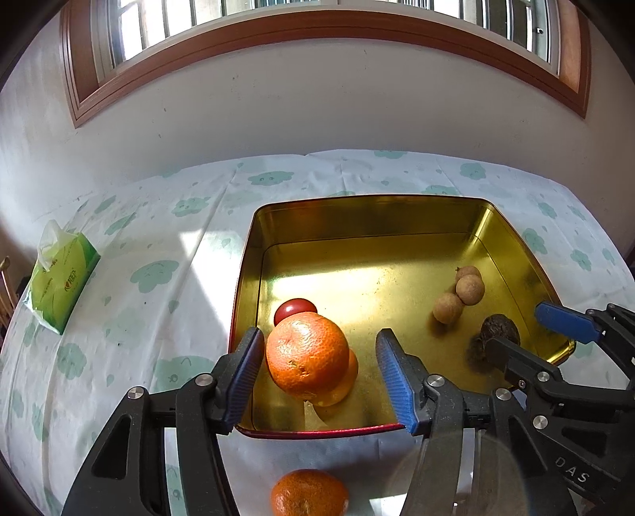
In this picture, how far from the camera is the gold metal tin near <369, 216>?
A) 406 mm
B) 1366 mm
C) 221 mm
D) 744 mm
C
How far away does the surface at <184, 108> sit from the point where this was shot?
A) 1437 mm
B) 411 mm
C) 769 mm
B
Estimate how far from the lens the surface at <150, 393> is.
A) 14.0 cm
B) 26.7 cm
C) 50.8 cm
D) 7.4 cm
A
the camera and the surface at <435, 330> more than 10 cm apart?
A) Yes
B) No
A
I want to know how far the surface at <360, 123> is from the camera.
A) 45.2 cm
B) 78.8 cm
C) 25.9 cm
A
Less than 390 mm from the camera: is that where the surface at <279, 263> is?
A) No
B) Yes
B
